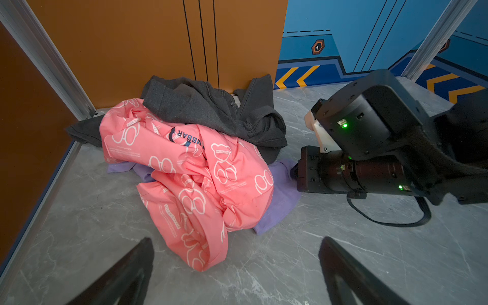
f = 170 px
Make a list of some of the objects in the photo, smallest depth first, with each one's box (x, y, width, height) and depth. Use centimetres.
- pink printed cloth: [100, 99, 173, 172], 26.2 cm
- purple cloth: [107, 161, 49, 21], 31.2 cm
- dark gray cloth: [141, 74, 146, 90], 33.2 cm
- purple cloth: [253, 159, 48, 76], 33.7 cm
- dark gray cloth: [65, 115, 39, 32], 39.9 cm

